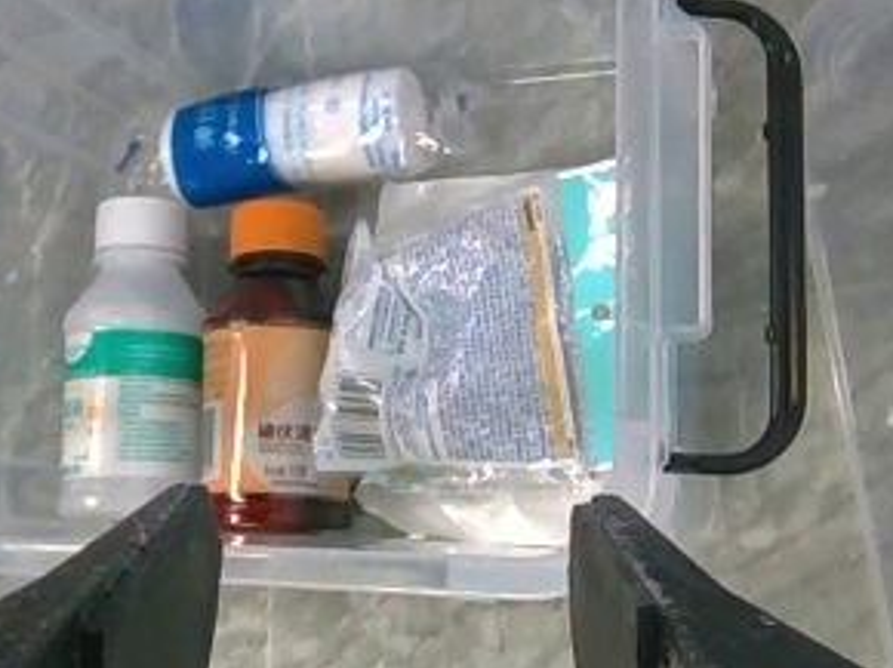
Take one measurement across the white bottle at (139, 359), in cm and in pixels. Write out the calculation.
Real size: about 4.1 cm
Endpoints: (65, 358), (201, 361)
Size in the image = sqrt((201 - 65)^2 + (361 - 358)^2) = 136 px
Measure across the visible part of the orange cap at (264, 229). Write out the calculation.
Real size: about 2.7 cm
Endpoints: (232, 229), (324, 229)
Size in the image = 324 - 232 = 92 px
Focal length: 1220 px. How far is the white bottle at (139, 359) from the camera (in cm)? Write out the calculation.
Depth = focal length * real size / size in the image = 1220 * 4.1 / 136 = 36.8 cm
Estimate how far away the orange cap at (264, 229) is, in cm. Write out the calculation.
Depth = focal length * real size / size in the image = 1220 * 2.7 / 92 = 35.8 cm
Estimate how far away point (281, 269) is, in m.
0.360
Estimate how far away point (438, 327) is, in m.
0.325
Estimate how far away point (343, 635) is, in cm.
37.1
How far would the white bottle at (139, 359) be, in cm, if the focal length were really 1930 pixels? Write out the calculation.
Depth = focal length * real size / size in the image = 1930 * 4.1 / 136 = 58.2 cm
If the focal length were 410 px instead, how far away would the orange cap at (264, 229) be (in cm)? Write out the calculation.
Depth = focal length * real size / size in the image = 410 * 2.7 / 92 = 12.0 cm
